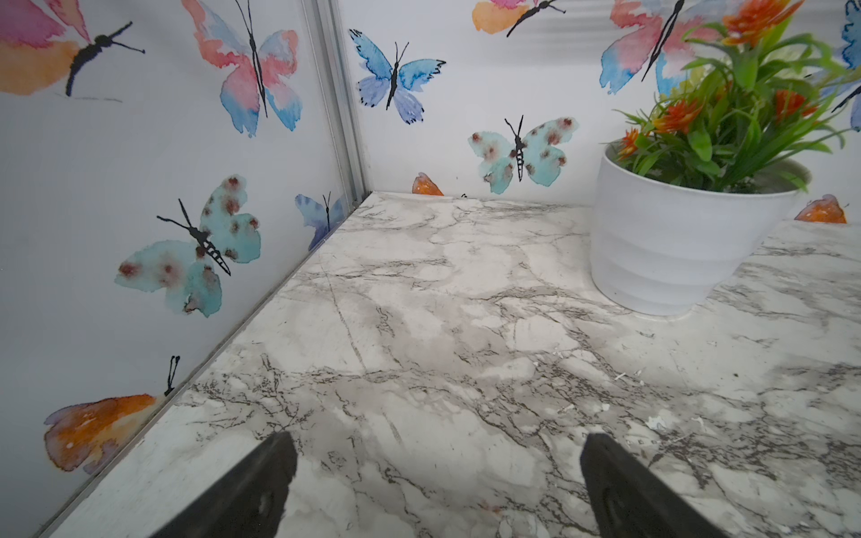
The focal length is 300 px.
To line the gripper up with the potted plant at <701, 180> in its own frame, it must move 2.0 inches up.
Aligning the claw with the plant pot at <674, 238> in the gripper frame takes 6.7 inches to the right and 0.5 inches up.
The plant pot at <674, 238> appears at a camera distance of 8.4 inches.
